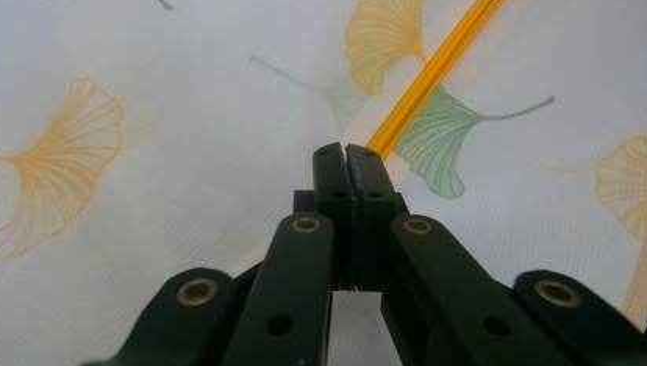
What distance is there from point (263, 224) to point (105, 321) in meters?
0.05

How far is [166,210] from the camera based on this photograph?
10.8 cm

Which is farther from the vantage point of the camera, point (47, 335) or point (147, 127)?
point (147, 127)

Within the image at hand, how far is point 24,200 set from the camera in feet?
0.35

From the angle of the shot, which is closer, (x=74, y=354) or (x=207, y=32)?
(x=74, y=354)

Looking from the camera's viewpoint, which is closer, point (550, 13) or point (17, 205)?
point (17, 205)

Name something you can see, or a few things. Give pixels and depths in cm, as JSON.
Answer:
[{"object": "strip", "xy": [427, 72], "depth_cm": 13.1}]

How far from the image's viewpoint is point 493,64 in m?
0.14

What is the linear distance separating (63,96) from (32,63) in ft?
0.06

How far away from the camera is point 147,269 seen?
0.337ft

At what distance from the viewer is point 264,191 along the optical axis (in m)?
0.11

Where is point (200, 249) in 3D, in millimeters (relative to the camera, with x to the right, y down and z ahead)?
(-38, 21, 106)

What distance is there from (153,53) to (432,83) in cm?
10.5

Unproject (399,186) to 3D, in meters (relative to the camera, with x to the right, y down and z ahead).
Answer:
(0.026, 0.001, 0.117)

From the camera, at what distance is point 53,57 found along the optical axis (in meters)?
0.12

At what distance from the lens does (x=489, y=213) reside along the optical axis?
4.57 inches

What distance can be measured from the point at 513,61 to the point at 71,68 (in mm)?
168

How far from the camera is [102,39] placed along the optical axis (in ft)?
0.41
